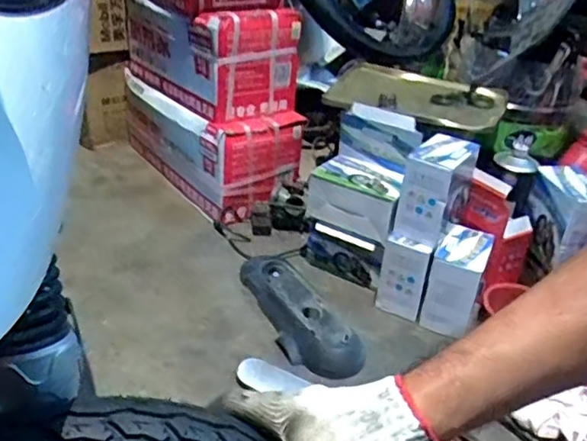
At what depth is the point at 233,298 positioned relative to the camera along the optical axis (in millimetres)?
1028

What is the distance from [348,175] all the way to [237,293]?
28.9 centimetres

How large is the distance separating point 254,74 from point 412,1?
2.034 feet

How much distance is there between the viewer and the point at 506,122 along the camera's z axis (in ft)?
3.86

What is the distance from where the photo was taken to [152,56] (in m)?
1.36

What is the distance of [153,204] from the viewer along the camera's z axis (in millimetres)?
1338

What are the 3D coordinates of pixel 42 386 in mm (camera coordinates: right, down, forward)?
(-148, 98, 346)

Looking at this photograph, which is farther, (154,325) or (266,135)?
(266,135)

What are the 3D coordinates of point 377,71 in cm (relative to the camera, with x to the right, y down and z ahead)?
(17.3, -30.7, 120.7)

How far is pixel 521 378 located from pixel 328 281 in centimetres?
79.1

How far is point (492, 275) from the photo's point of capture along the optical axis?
3.478ft

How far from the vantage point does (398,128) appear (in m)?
1.03

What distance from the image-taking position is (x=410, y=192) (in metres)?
0.95

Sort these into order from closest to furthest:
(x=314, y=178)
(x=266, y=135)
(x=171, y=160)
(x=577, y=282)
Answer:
1. (x=577, y=282)
2. (x=314, y=178)
3. (x=266, y=135)
4. (x=171, y=160)

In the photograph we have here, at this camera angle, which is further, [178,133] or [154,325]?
[178,133]

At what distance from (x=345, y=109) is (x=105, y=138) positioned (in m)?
0.81

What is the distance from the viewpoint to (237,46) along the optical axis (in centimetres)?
115.1

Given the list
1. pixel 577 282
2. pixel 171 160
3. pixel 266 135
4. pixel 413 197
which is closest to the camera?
pixel 577 282

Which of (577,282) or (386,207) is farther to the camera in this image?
(386,207)

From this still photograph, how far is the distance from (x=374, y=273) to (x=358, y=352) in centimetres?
20.9

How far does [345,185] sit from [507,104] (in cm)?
37.5

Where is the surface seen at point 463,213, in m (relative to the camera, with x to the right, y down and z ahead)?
(0.299, -0.013, 1.028)

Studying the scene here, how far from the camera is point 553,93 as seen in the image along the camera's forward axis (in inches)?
49.82
